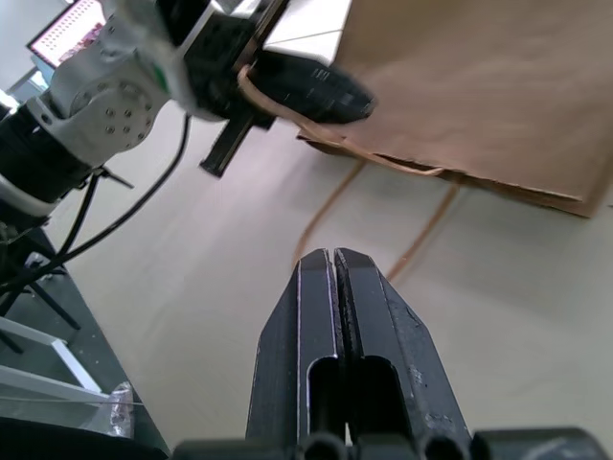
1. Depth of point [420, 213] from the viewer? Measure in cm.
20.6 cm.
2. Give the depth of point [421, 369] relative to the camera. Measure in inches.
2.4 in.
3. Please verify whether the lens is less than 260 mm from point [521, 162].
Yes.
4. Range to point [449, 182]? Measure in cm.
20.8 cm.
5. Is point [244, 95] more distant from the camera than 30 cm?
No.
